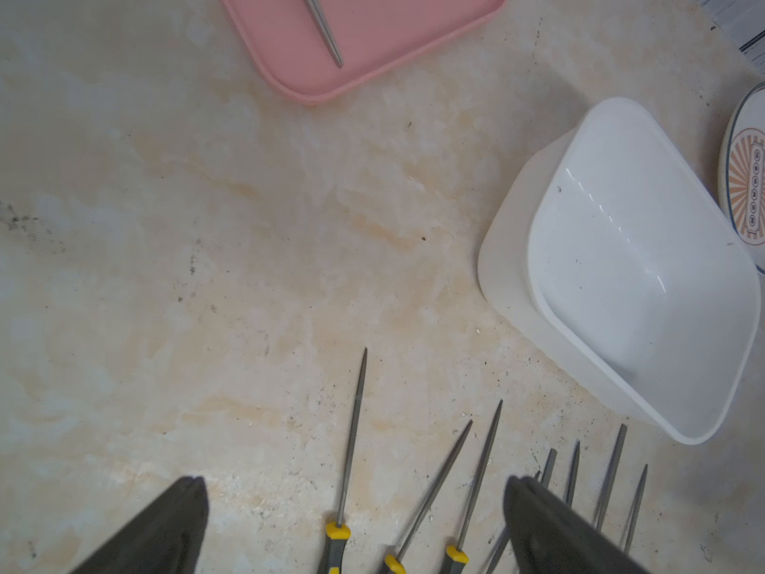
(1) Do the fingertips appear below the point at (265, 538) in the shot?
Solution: no
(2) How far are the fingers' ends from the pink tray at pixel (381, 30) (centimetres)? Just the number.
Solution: 26.6
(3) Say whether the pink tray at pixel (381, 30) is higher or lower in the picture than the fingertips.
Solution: higher
